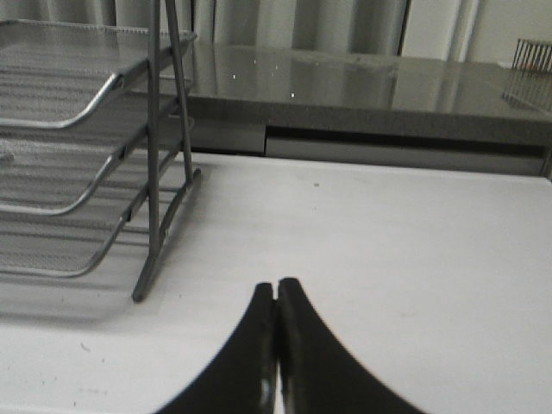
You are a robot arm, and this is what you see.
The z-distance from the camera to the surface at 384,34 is 44.7 in.
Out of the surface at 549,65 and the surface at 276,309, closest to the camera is the surface at 276,309.
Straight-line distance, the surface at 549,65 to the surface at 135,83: 43.2 in.
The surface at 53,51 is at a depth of 22.0 in.
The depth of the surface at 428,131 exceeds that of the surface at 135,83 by 11.6 in.
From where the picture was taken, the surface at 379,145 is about 26.9 in away.
